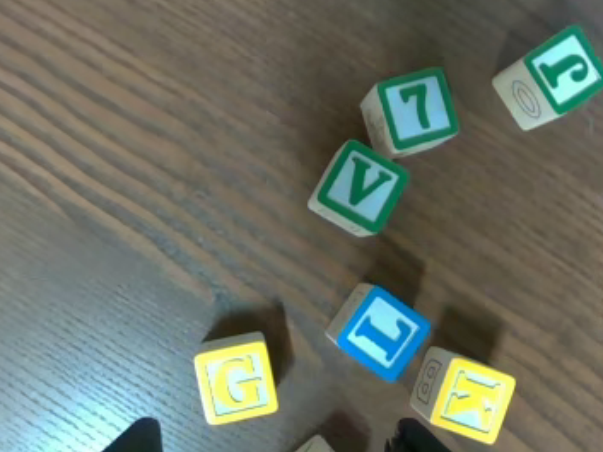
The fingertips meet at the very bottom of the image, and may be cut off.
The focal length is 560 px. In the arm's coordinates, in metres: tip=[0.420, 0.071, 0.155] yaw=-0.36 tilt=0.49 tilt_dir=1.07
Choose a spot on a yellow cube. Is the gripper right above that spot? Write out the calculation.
Yellow cube: at (238, 391)
Where the gripper would land: (242, 347)
Gap right in the picture: about -0.002 m
Gap up in the picture: about -0.018 m
Picture right, in the arm's axes = (cos(yaw), sin(yaw)) = (cos(-0.36), sin(-0.36)) = (0.936, -0.352)
Picture up, in the arm's axes = (-sin(yaw), cos(yaw)) = (0.352, 0.936)
Move = gap right * picture right + gap up * picture up = -0.002 * (0.936, -0.352) + (-0.018) * (0.352, 0.936) = (-0.008, -0.016) m
Goal = tip + move = (0.420, 0.071) + (-0.008, -0.016) = (0.412, 0.055) m
Length of the move = sqrt((-0.008)^2 + (-0.016)^2) = 0.018 m
Lined up (within 0.02 m)? 0.018 < 0.02, so yes
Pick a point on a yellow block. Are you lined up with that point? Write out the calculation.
Yellow block: at (477, 388)
Where the gripper would land: (242, 347)
Gap right in the picture: about 0.098 m
Gap up in the picture: about -0.016 m
Picture right, in the arm's axes = (cos(yaw), sin(yaw)) = (cos(-0.36), sin(-0.36)) = (0.936, -0.352)
Picture up, in the arm's axes = (-sin(yaw), cos(yaw)) = (0.352, 0.936)
Move = gap right * picture right + gap up * picture up = 0.098 * (0.936, -0.352) + (-0.016) * (0.352, 0.936) = (0.086, -0.049) m
Goal = tip + move = (0.420, 0.071) + (0.086, -0.049) = (0.506, 0.022) m
Length of the move = sqrt(0.086^2 + (-0.049)^2) = 0.099 m
Lined up (within 0.02 m)? 0.099 >= 0.02, so no
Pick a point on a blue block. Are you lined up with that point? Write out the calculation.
Blue block: at (386, 331)
Where the gripper would land: (242, 347)
Gap right in the picture: about 0.059 m
Gap up in the picture: about 0.007 m
Picture right, in the arm's axes = (cos(yaw), sin(yaw)) = (cos(-0.36), sin(-0.36)) = (0.936, -0.352)
Picture up, in the arm's axes = (-sin(yaw), cos(yaw)) = (0.352, 0.936)
Move = gap right * picture right + gap up * picture up = 0.059 * (0.936, -0.352) + 0.007 * (0.352, 0.936) = (0.058, -0.014) m
Goal = tip + move = (0.420, 0.071) + (0.058, -0.014) = (0.478, 0.057) m
Length of the move = sqrt(0.058^2 + (-0.014)^2) = 0.060 m
Lined up (within 0.02 m)? 0.060 >= 0.02, so no
